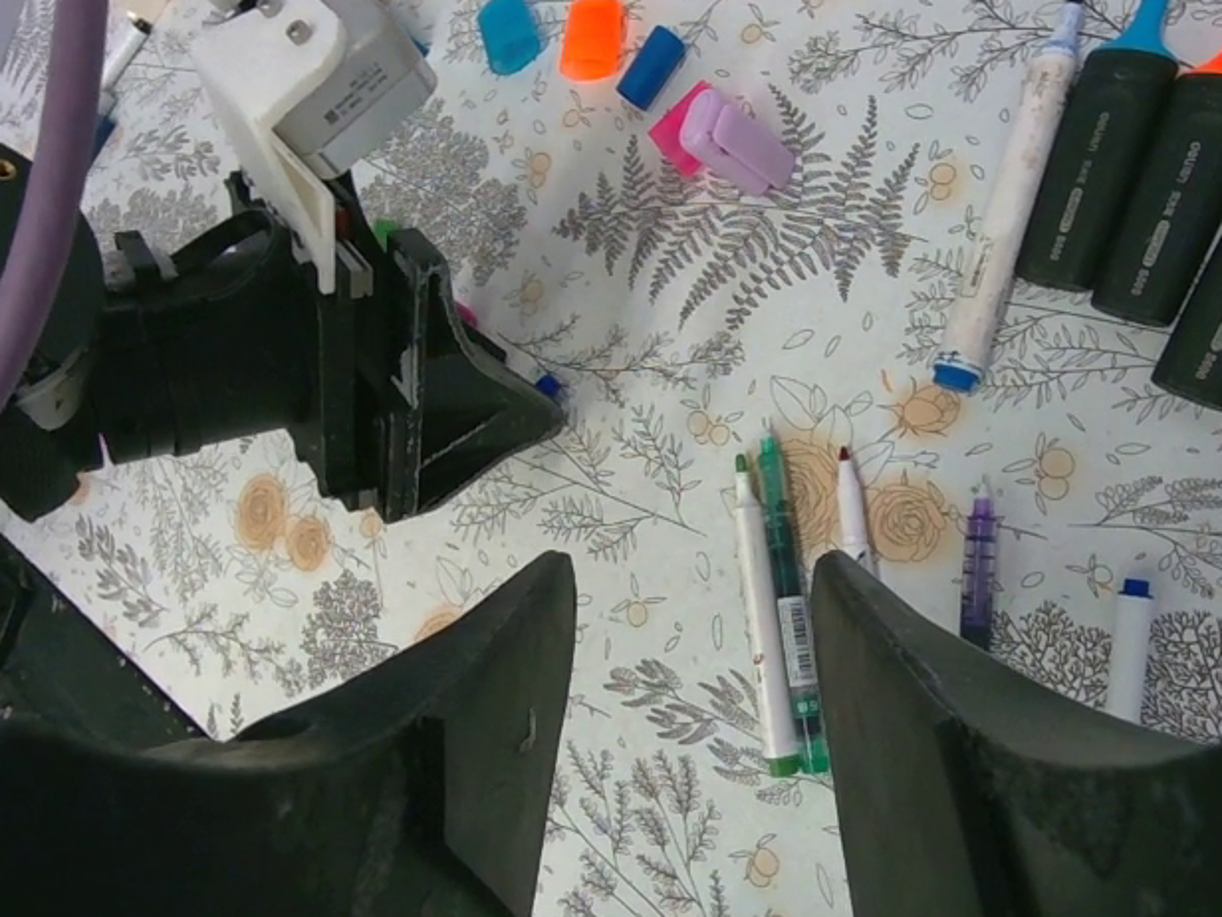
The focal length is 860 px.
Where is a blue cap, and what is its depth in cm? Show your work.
Pixel: (655, 62)
Edges: (629, 102), (674, 34)
Apparent size = √((674 - 629)² + (102 - 34)²) = 82 px
True size ≈ 3.2 cm
Distance from the camera = focal length · true size / apparent size = 860 · 3.2 / 82 = 33.6 cm
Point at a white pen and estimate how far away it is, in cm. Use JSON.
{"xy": [988, 274], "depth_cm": 27.4}
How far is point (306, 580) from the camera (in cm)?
41.6
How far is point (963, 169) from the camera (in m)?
0.297
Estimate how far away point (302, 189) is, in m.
0.229
